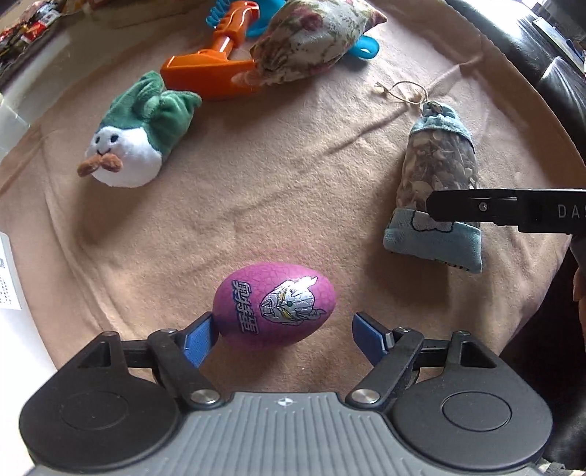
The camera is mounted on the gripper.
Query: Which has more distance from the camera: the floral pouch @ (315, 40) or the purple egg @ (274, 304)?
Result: The floral pouch.
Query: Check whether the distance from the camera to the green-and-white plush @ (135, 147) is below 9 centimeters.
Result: No.
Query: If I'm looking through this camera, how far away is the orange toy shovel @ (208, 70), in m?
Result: 0.162 meters.
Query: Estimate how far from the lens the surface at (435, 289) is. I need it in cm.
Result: 18.2 centimeters.
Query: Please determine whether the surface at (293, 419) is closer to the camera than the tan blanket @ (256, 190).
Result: Yes.
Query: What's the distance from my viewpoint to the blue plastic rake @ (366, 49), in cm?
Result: 20.7 centimeters.
